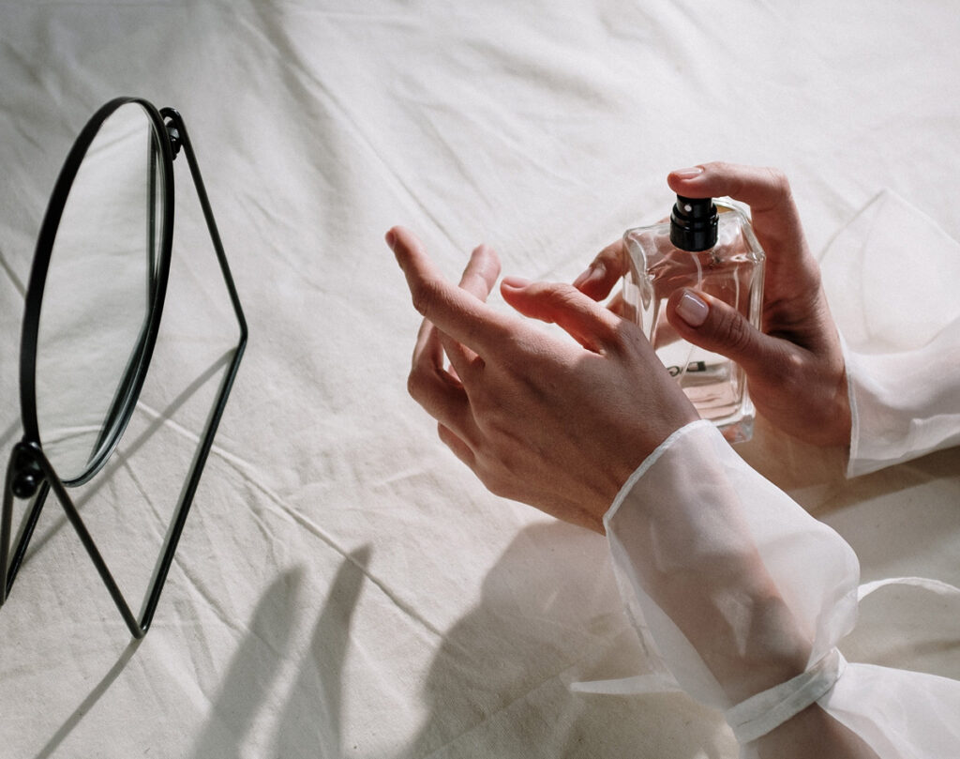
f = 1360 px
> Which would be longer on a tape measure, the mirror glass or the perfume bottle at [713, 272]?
mirror glass
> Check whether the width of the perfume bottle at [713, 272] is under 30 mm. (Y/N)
N.
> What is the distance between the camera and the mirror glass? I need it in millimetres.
566
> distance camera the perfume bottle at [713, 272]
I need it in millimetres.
569
